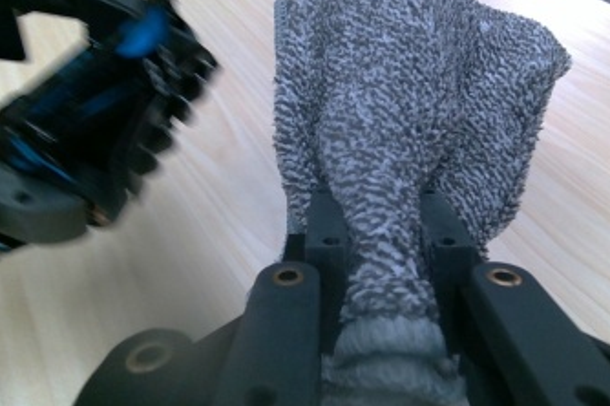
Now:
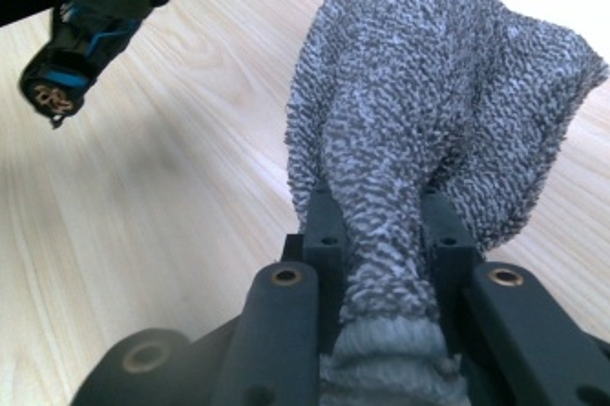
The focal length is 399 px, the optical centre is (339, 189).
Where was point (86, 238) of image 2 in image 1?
[54, 325]
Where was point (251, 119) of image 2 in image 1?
[236, 183]
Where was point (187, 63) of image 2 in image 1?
hidden
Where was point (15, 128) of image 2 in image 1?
out of view
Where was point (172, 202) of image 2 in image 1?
[149, 283]
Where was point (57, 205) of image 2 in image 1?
[22, 280]
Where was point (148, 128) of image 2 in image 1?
hidden
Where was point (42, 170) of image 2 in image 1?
hidden
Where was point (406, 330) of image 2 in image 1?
moved
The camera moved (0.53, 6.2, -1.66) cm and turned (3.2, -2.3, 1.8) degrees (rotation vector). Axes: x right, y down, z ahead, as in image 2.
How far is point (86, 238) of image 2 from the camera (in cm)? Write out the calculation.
Match in image 1: (54, 325)
Lens distortion: small
With the camera's turn undone = (54, 325) rotated by (-3.2, 2.3, -1.8) degrees = (77, 355)
Disparity in y = 355 - 238 = 117 px
Pixels from centre = 355 - 189 = 166 px
Depth = (focal length * move down - pixels from centre * move ahead) / disparity = (399 * 6.2 - 166 * (-1.66)) / 117 = (2473.8 - (-275.56)) / 117 = 2749.36 / 117 = 23.5 cm
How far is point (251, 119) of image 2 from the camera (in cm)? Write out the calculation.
Match in image 1: (236, 183)
Lens distortion: small
With the camera's turn undone = (236, 183) rotated by (-3.2, 2.3, -1.8) degrees = (253, 208)
Disparity in y = 208 - 119 = 89 px
Pixels from centre = 208 - 189 = 19 px
Depth = (focal length * move down - pixels from centre * move ahead) / disparity = (399 * 6.2 - 19 * (-1.66)) / 89 = (2473.8 - (-31.54)) / 89 = 2505.34 / 89 = 28.1 cm
